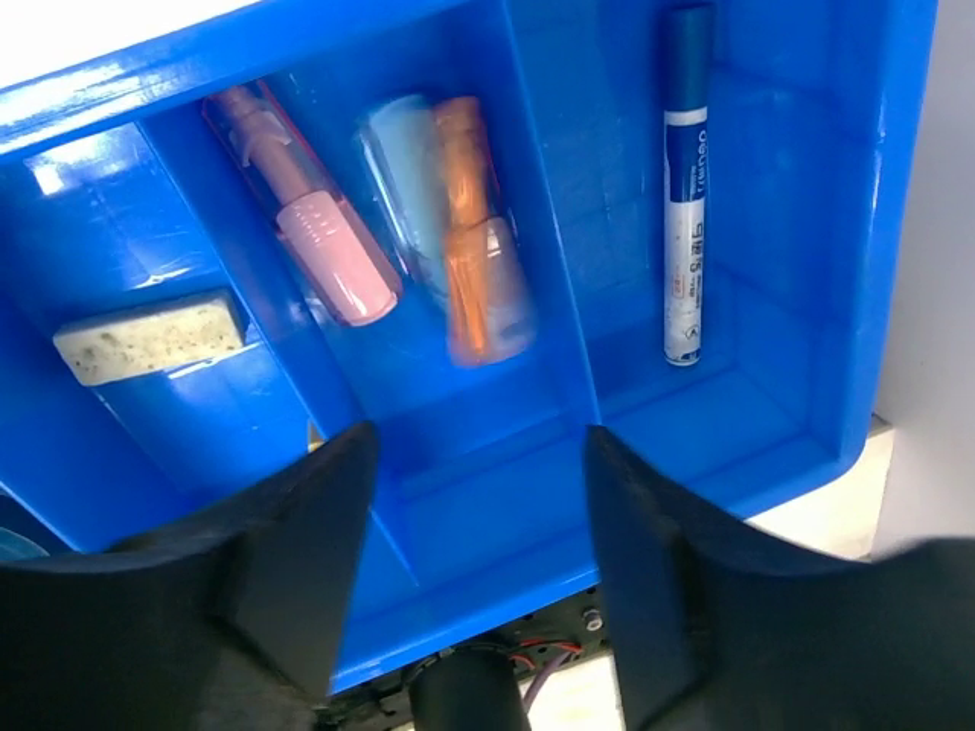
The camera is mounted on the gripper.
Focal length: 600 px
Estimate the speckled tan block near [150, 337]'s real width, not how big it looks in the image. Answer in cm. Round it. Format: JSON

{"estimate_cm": 2}

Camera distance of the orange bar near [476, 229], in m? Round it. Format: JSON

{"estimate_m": 0.20}

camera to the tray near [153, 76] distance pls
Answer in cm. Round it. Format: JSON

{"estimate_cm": 10}

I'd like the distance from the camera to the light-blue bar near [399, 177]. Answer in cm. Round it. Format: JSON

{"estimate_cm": 19}

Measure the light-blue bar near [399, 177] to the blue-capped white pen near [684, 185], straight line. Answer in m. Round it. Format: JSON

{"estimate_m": 0.10}

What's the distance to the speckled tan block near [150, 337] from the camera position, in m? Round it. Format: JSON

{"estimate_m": 0.19}

